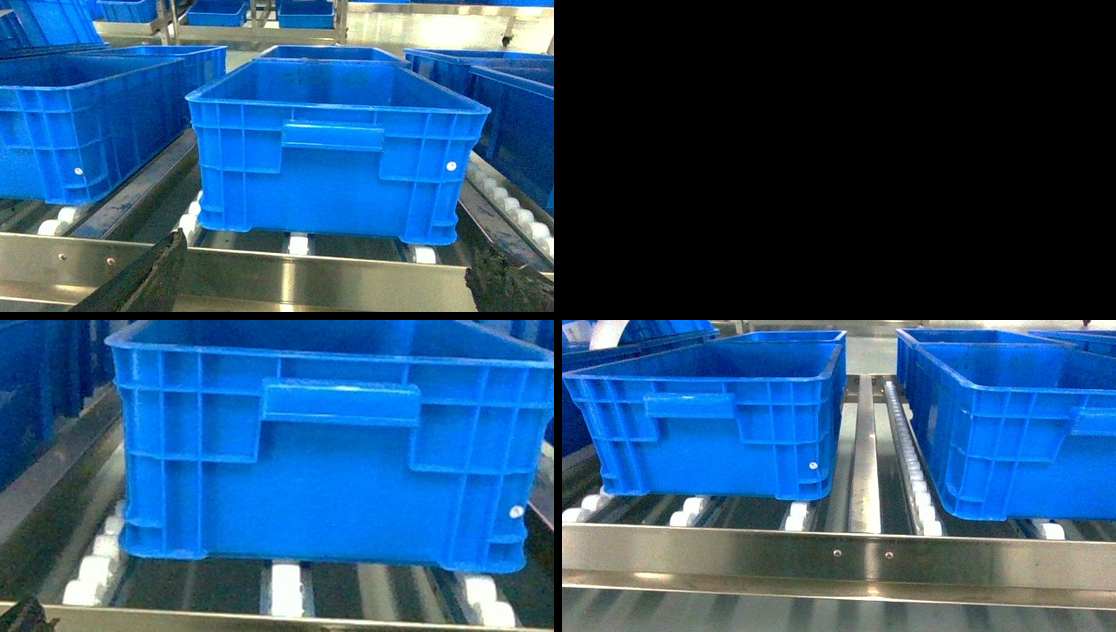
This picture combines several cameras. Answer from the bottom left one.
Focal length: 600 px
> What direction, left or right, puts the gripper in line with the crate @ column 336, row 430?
I'd say right.
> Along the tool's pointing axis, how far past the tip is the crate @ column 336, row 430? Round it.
0.29 metres more.
